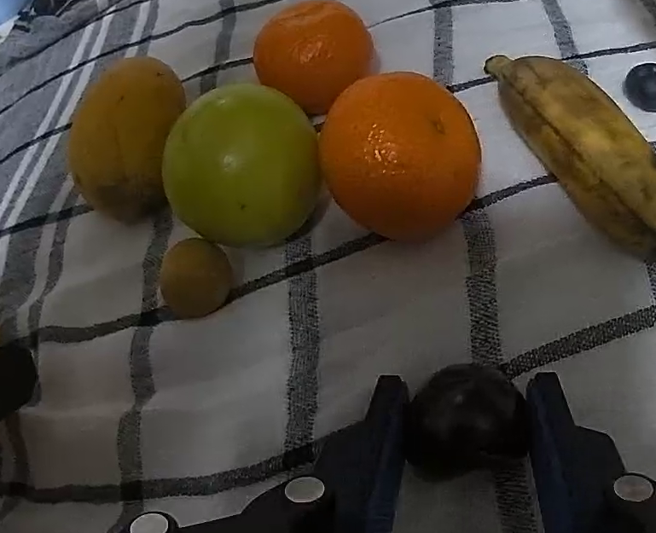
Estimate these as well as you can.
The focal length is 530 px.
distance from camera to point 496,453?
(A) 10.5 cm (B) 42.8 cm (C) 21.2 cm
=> A
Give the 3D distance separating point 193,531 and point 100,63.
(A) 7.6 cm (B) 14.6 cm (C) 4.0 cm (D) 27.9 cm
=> D
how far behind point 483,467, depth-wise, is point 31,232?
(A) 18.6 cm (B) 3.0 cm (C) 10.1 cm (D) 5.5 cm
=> C
